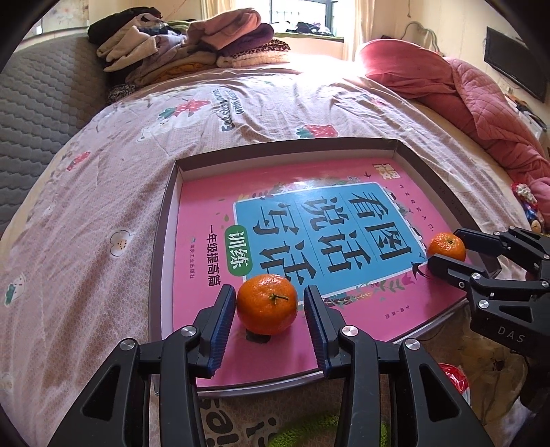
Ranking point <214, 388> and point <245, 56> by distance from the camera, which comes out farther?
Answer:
point <245, 56>
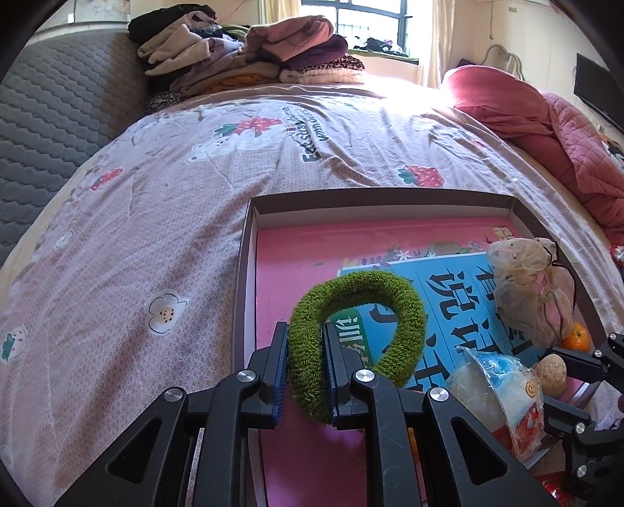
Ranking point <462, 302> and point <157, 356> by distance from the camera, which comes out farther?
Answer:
point <462, 302>
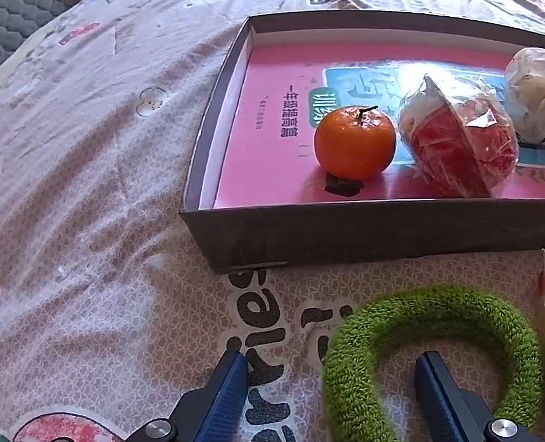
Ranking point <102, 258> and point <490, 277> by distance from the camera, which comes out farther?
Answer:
point <102, 258>
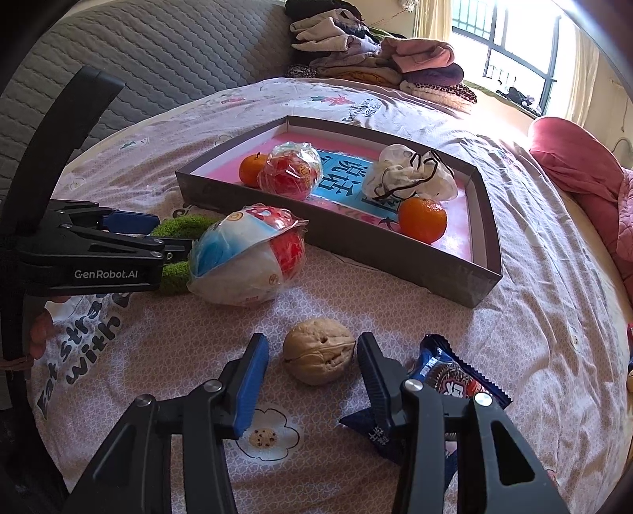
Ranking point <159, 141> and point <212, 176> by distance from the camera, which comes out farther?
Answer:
point <159, 141>
